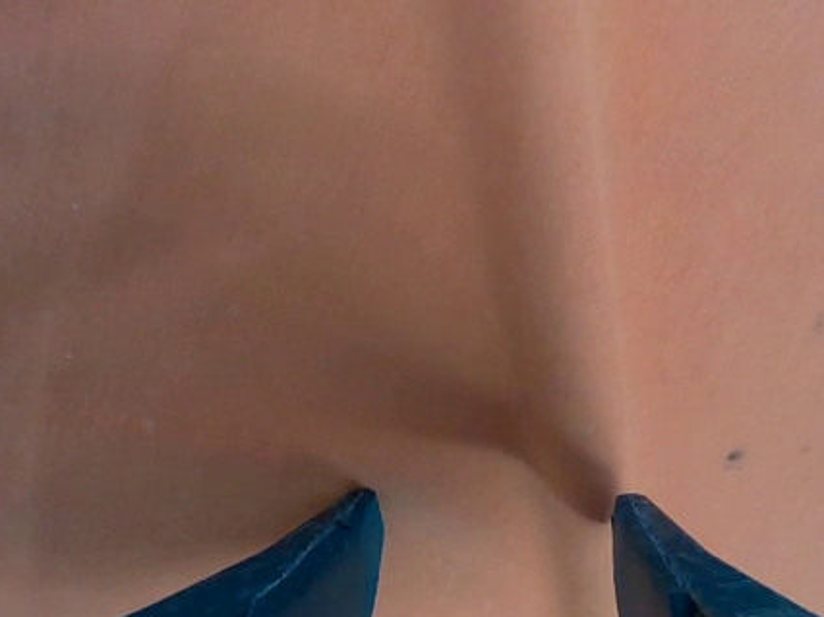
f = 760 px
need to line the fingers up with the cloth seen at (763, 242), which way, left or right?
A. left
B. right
B
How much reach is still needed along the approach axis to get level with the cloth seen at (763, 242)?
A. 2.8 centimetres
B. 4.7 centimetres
B
